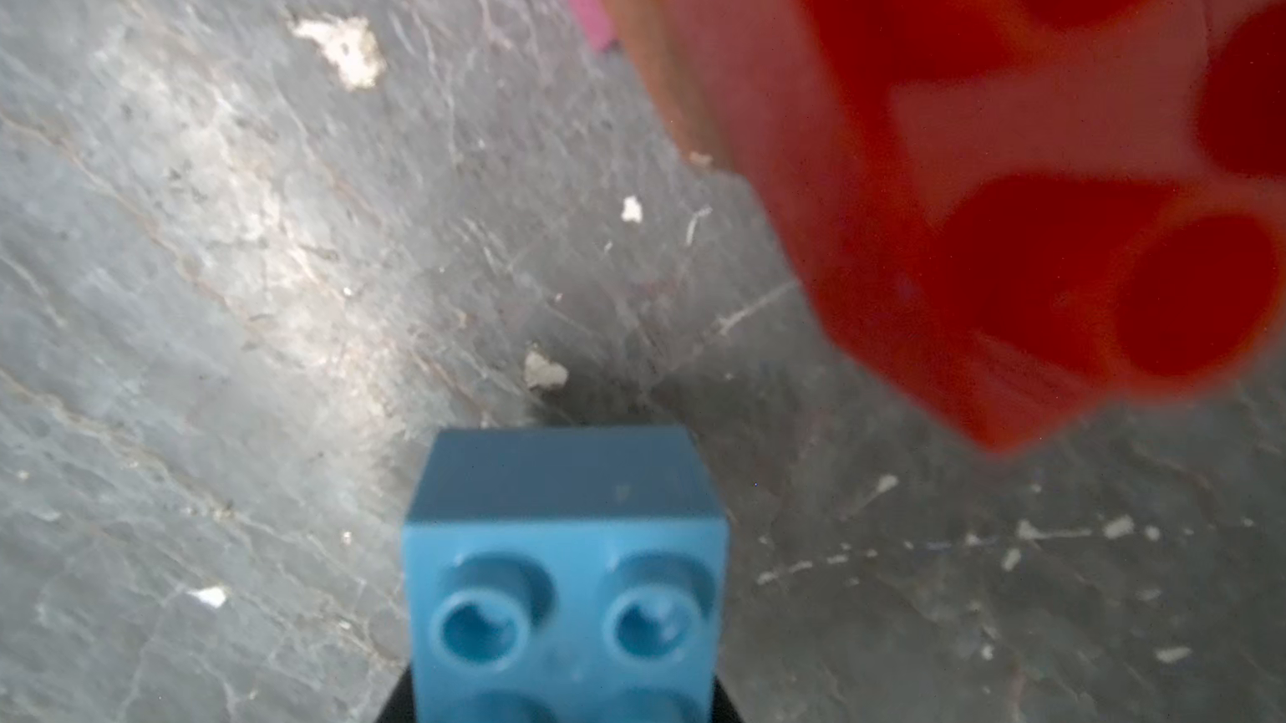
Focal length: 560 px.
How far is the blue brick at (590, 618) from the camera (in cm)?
5.9
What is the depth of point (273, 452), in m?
0.09
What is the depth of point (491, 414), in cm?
9.3
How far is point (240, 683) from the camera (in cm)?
10.7
